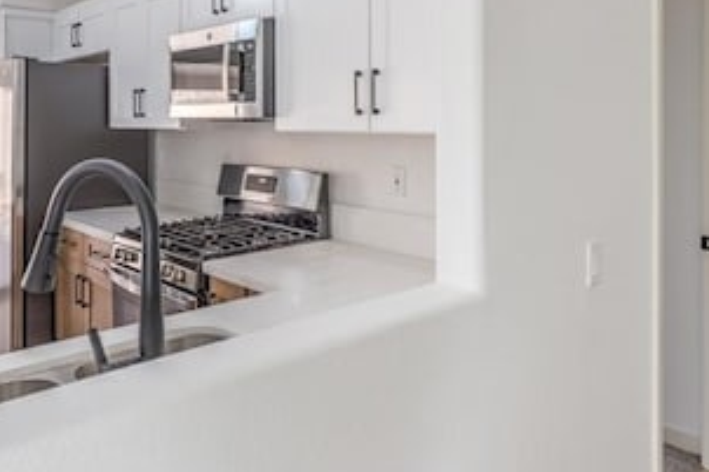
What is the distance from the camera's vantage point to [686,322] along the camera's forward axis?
304 centimetres

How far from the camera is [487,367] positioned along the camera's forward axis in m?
1.50

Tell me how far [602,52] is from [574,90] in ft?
0.64

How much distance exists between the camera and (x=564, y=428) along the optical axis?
1.77 meters

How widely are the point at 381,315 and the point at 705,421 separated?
87.5 inches

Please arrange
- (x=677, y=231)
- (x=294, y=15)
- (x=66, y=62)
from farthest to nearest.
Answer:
1. (x=66, y=62)
2. (x=677, y=231)
3. (x=294, y=15)

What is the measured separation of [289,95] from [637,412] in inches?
62.6

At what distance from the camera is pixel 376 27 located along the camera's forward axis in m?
2.12

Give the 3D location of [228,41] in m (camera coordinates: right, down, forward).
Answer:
(-0.53, -0.81, 2.59)

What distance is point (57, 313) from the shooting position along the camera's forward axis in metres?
3.63

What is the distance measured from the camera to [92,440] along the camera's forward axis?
34.4 inches

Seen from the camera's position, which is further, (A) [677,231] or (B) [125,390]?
(A) [677,231]

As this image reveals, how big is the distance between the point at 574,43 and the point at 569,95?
138mm

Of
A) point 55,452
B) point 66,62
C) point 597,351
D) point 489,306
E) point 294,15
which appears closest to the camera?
point 55,452

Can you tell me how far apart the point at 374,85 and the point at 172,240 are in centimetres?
111

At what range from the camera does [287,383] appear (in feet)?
3.59

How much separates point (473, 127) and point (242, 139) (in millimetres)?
2189

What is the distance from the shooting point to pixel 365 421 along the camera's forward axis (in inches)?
48.8

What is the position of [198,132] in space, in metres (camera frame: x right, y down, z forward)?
(-0.92, -0.62, 3.74)

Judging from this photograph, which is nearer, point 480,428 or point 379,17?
point 480,428

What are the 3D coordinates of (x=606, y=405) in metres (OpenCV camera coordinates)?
(0.69, 0.45, 1.94)

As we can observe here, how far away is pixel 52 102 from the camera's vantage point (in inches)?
141

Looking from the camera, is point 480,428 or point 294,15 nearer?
point 480,428
